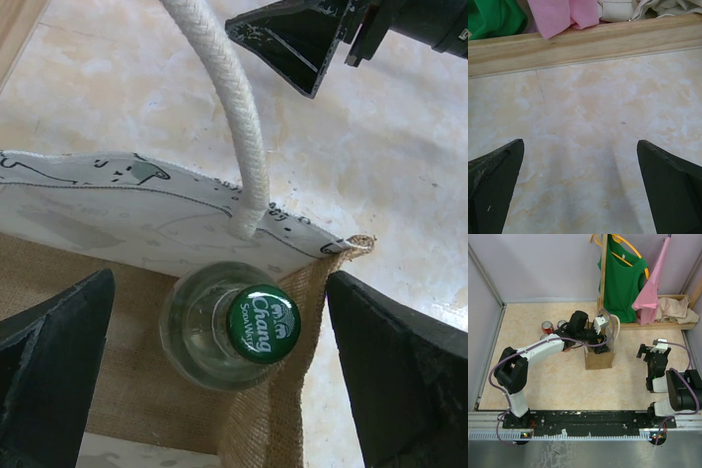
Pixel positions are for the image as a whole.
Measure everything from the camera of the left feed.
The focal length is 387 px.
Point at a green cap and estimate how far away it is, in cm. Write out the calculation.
Position in the image: (264, 323)
Edge pixels: (263, 284), (263, 362)
Size in pixels = 362 - 284 = 78 px
True size ≈ 2.6 cm
Depth = focal length * true size / size in pixels = 387 * 2.6 / 78 = 12.9 cm
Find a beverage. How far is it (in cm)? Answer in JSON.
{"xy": [238, 325], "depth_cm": 12.9}
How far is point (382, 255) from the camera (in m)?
0.333
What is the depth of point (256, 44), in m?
0.265
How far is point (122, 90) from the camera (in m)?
0.322
